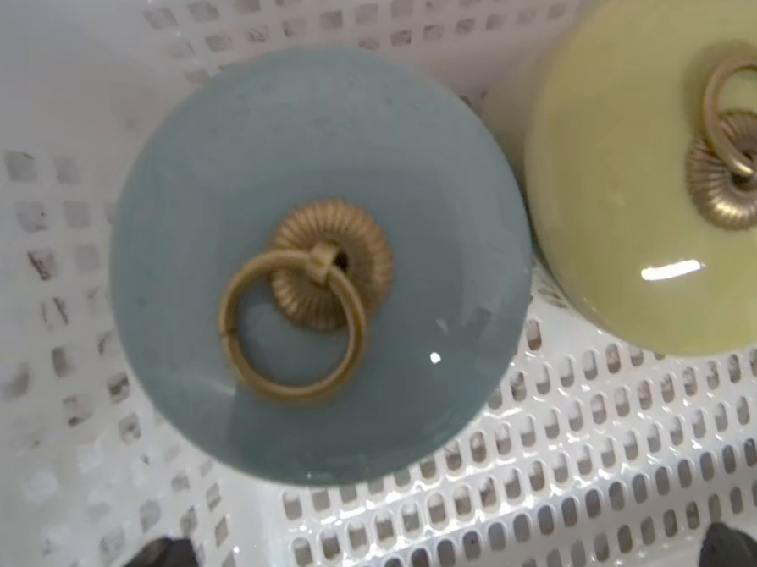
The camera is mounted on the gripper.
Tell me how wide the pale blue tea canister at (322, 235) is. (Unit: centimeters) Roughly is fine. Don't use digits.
seven centimetres
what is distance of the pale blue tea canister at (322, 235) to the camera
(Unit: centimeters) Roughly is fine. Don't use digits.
ten centimetres
